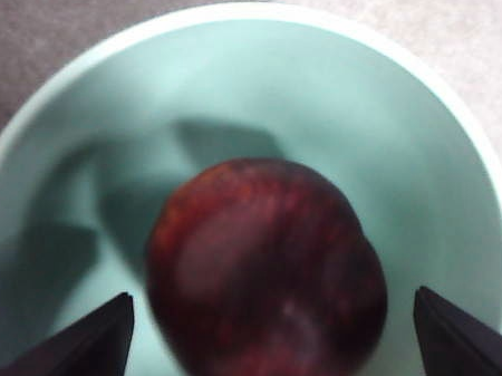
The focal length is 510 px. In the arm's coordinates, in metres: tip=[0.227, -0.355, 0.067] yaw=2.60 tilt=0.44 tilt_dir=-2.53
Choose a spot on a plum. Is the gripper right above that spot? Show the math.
Plum: pixel (264, 293)
Going straight down, the gripper lands at: (280, 304)
Gap right in the image ≈ -0.007 m
Gap up in the image ≈ 0.006 m
Image right, in the arm's axes = (cos(yaw), sin(yaw)) = (cos(2.60), sin(2.60)) = (-0.857, 0.516)
Image up, in the arm's axes = (-sin(yaw), cos(yaw)) = (-0.516, -0.857)
Move = gap right · image right + gap up · image up = -0.007 · (-0.857, 0.516) + 0.006 · (-0.516, -0.857) = (0.003, -0.009) m
New position = tip + move = (0.227, -0.355) + (0.003, -0.009) = (0.230, -0.364) m
Length of the move = √(0.003² + (-0.009)²) = 0.009 m
Lined up (within 0.02 m)? 0.009 < 0.02, so yes
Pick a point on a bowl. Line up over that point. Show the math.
Bowl: pixel (247, 15)
Going straight down, the gripper lands at: (280, 304)
Gap right in the image ≈ -0.010 m
Gap up in the image ≈ 0.064 m
Image right, in the arm's axes = (cos(yaw), sin(yaw)) = (cos(2.60), sin(2.60)) = (-0.857, 0.516)
Image up, in the arm's axes = (-sin(yaw), cos(yaw)) = (-0.516, -0.857)
Move = gap right · image right + gap up · image up = -0.010 · (-0.857, 0.516) + 0.064 · (-0.516, -0.857) = (-0.024, -0.060) m
New position = tip + move = (0.227, -0.355) + (-0.024, -0.060) = (0.203, -0.415) m
Length of the move = √((-0.024)² + (-0.060)²) = 0.065 m
Lined up already (within 0.02 m)? 0.065 ≥ 0.02, so no
